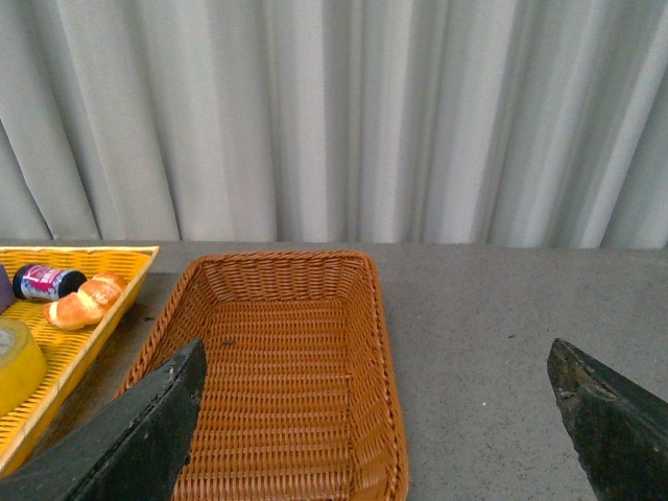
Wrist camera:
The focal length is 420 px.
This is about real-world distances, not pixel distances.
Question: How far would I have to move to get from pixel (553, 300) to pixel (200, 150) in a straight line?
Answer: 57.3 centimeters

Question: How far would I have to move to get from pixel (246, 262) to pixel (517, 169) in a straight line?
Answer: 46.9 centimeters

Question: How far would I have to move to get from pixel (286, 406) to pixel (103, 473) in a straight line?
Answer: 36.5 centimeters

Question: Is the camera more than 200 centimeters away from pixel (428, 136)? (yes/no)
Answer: no

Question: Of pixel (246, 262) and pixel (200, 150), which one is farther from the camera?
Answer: pixel (200, 150)

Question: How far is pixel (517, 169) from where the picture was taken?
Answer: 69.0 centimeters

